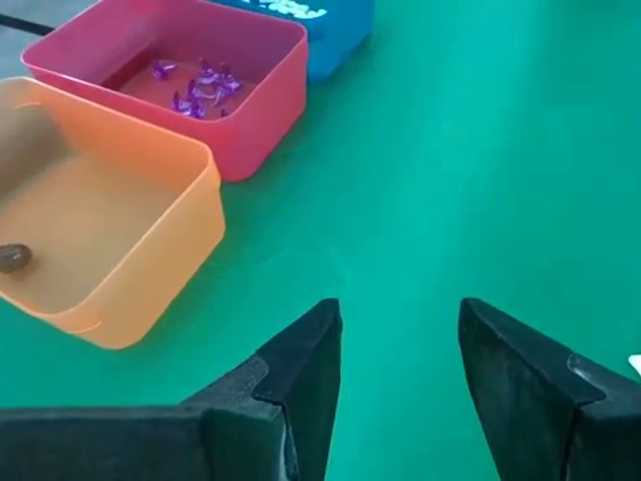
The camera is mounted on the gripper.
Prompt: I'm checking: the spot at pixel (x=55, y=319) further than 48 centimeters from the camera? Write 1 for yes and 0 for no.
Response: 0

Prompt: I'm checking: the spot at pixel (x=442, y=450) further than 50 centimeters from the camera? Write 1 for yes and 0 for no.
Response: 0

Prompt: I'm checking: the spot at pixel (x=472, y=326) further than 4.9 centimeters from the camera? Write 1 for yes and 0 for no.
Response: 1

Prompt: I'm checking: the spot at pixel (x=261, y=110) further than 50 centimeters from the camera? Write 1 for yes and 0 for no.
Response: 0

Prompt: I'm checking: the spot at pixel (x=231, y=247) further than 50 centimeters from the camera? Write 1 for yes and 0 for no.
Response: 0

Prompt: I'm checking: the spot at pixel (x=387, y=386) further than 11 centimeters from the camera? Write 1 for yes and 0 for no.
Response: 1

